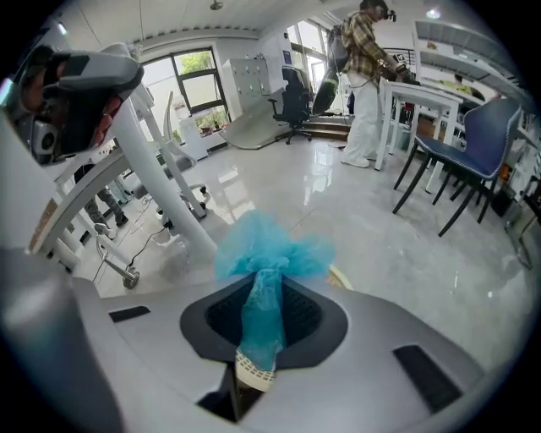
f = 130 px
range the surface at (222, 109) to the surface at (232, 106):
0.43 m.
range the surface at (252, 173) to the surface at (268, 304):
1.31 m.
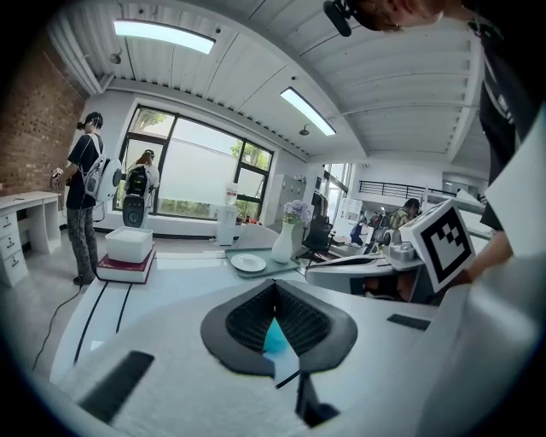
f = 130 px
range the surface at (373, 273) to the surface at (361, 151):
3.44 m.
range the surface at (304, 250) to the surface at (191, 251):
2.40 m.
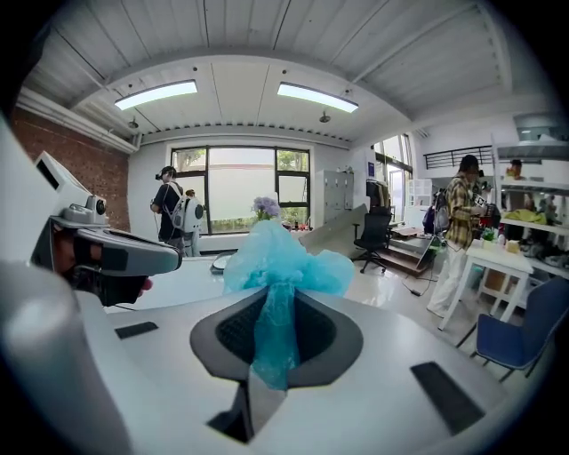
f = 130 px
range the surface at (286, 171) to the surface at (236, 152):
1.35 m.
range the surface at (381, 226) to the surface at (340, 123):
2.37 m.
